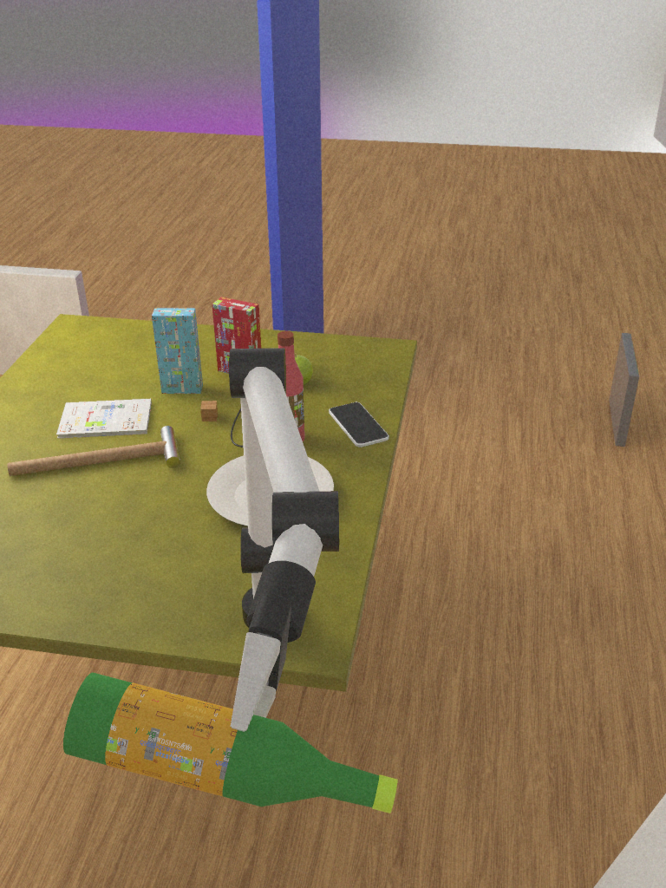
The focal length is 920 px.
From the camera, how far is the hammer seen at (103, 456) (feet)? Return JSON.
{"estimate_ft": 5.8}
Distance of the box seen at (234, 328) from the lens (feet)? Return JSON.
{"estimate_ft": 6.5}
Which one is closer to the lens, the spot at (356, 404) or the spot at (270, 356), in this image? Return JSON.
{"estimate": "spot at (270, 356)"}
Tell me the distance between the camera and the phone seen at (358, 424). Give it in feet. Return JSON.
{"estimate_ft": 6.1}
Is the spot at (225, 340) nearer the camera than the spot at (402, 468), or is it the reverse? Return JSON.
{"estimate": "spot at (225, 340)"}
